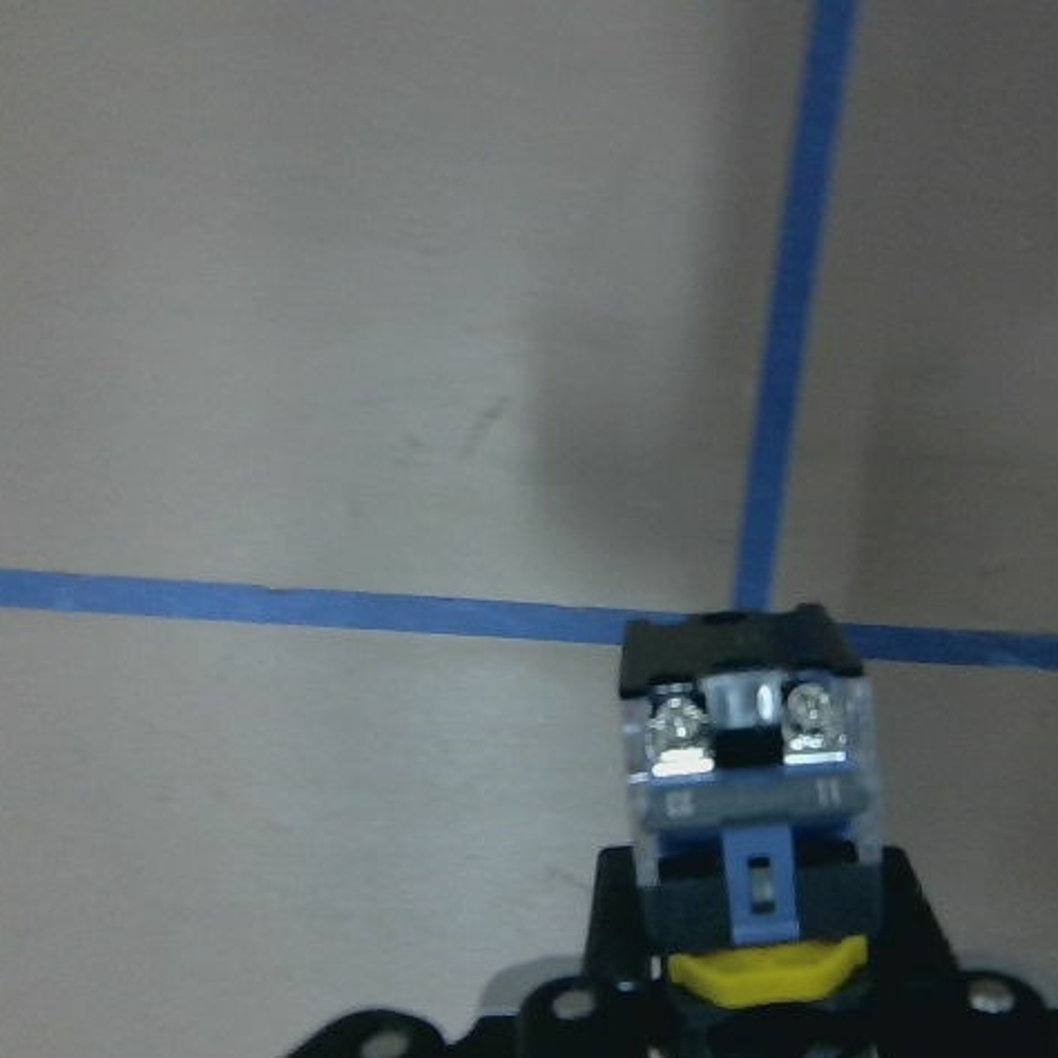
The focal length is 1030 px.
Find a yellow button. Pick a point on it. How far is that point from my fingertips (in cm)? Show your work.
Where the fingertips would meet: at (749, 911), depth ≈ 16.0 cm
Yellow button: at (804, 969), depth ≈ 12.6 cm
Forward = object depth − fingertip depth = 12.6 − 16.0 = -3.4 cm
Right of the fingertips ≈ 0.4 cm
Down from the fingertips ≈ -0.5 cm
Total distance = √(forward² + right² + down²) = √((-3.4)² + 0.4² + (-0.5)²) = 3.5 cm
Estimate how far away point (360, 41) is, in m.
0.23
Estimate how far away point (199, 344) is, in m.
0.24
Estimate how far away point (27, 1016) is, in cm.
29.1
